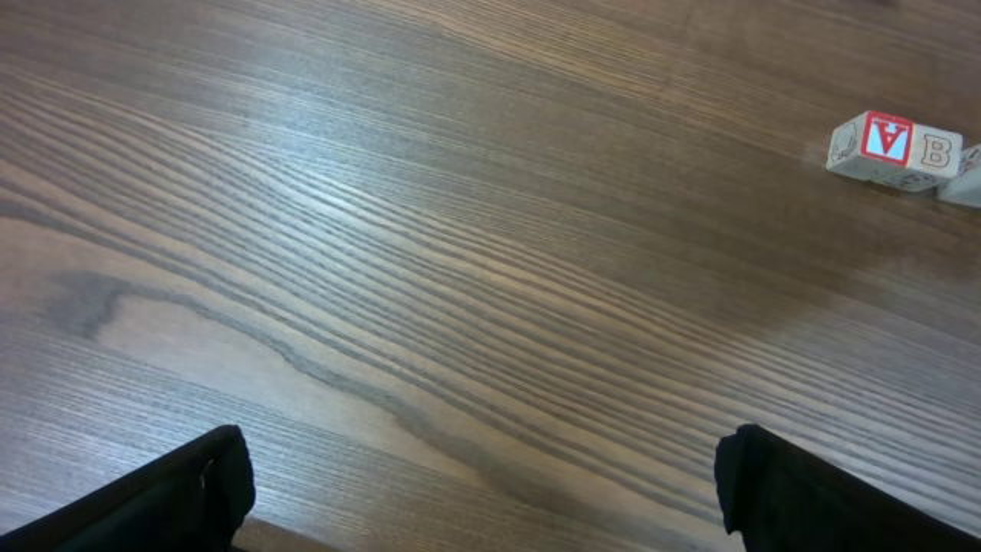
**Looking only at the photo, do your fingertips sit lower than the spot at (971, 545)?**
No.

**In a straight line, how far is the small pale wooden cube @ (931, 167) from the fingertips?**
About 35.1 centimetres straight-line.

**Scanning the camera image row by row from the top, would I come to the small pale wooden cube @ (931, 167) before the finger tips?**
Yes.

